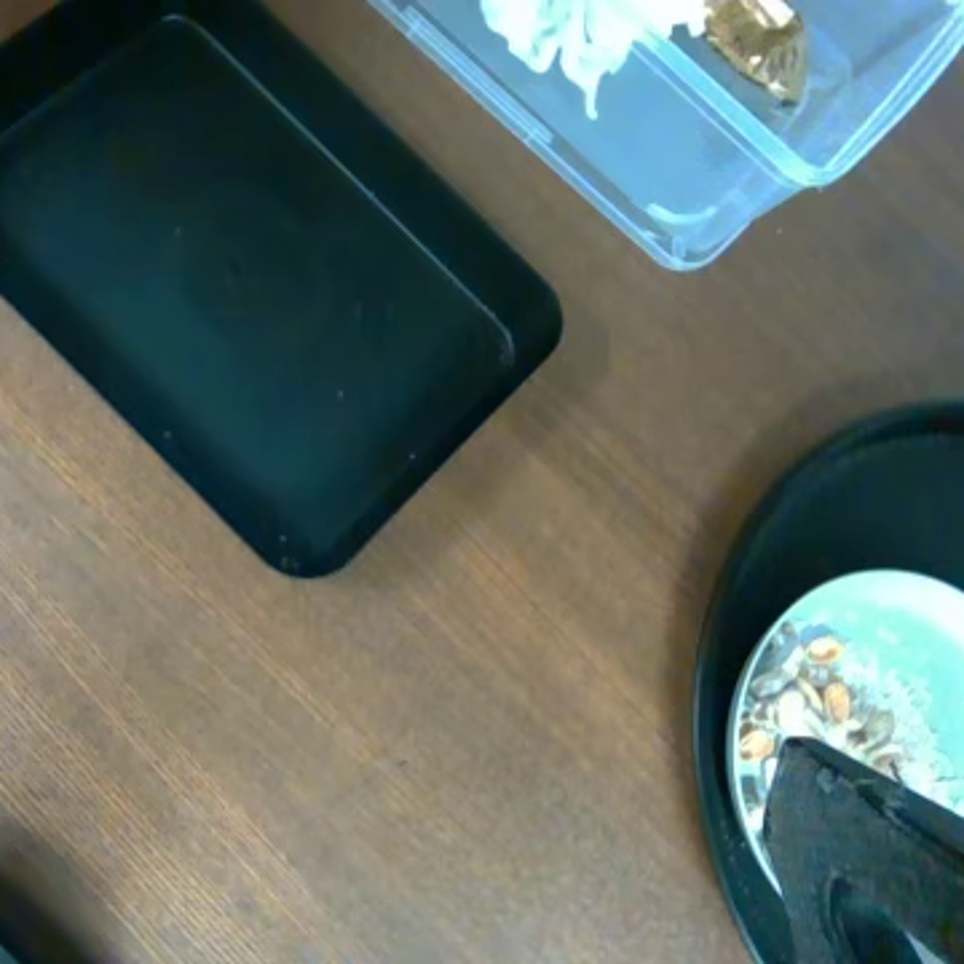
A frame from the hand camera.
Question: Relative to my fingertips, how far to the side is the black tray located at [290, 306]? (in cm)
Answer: 3.2 centimeters left

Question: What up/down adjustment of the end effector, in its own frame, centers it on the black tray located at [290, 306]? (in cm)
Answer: 3.6 centimeters down

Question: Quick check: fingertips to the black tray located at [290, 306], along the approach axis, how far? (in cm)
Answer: About 34.5 centimeters

